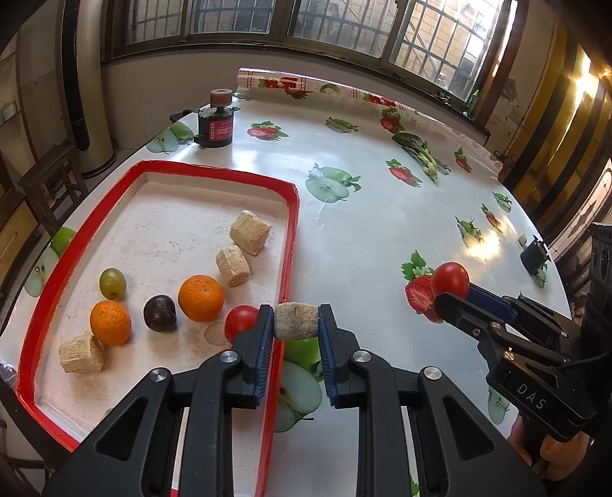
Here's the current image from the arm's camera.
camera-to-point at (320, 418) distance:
14.3 cm
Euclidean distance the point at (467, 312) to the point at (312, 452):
14.5 cm
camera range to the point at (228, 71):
106.8 cm
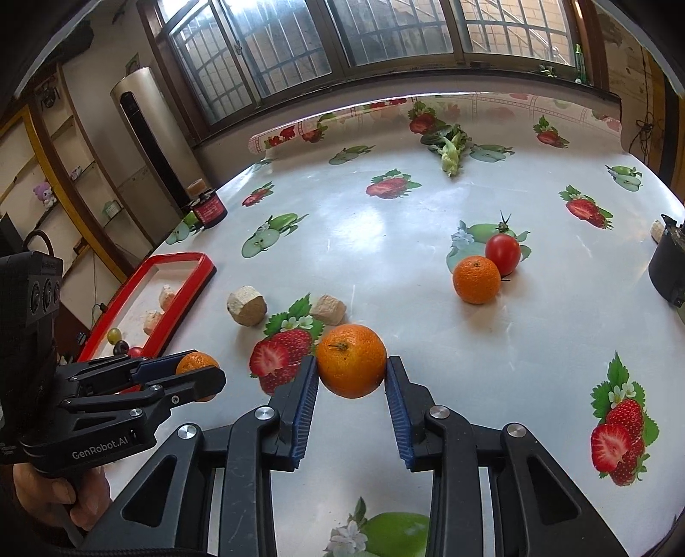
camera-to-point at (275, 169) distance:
54.2 cm
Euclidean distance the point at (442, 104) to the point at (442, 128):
9.3 cm
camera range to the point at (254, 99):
130.0 cm
